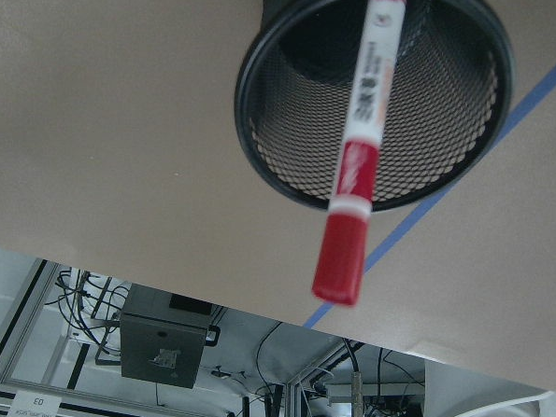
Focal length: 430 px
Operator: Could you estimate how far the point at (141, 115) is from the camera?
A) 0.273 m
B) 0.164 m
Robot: A)
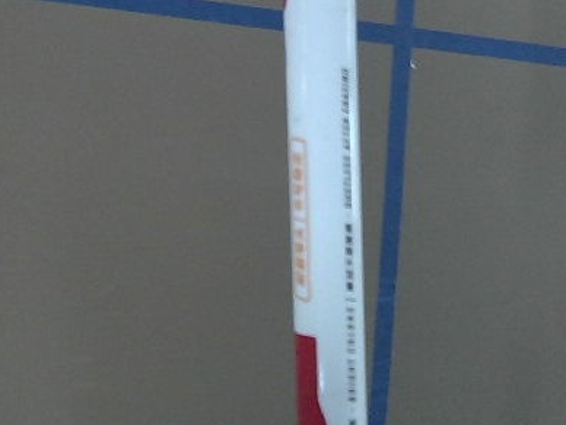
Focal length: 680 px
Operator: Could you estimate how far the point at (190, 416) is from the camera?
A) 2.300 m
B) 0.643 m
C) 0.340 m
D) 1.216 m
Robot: C)
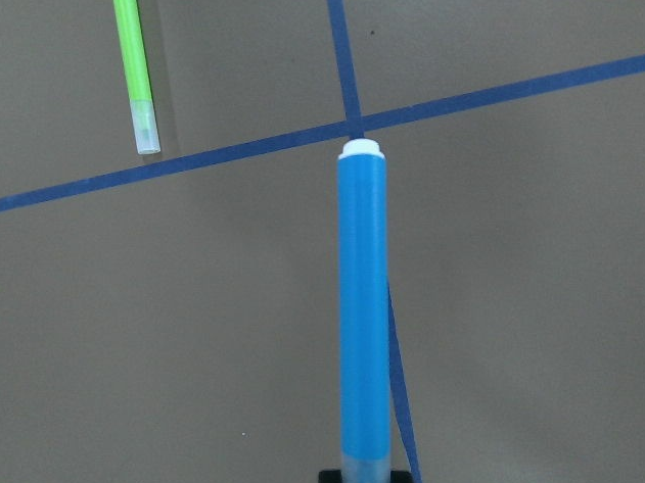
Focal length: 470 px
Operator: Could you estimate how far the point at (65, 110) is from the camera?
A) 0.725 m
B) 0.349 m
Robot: B)
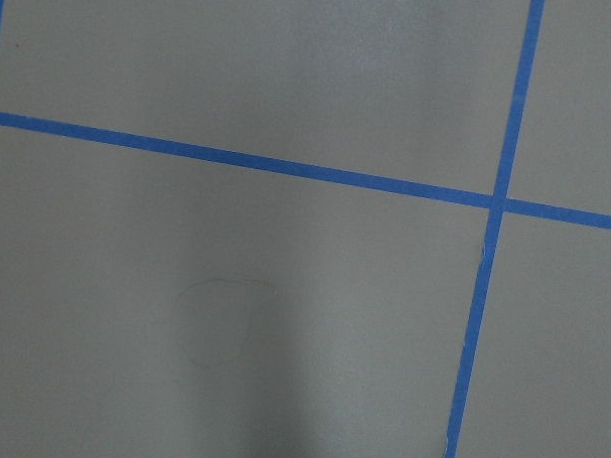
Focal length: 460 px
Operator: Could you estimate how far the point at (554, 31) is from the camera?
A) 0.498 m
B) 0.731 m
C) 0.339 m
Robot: C)
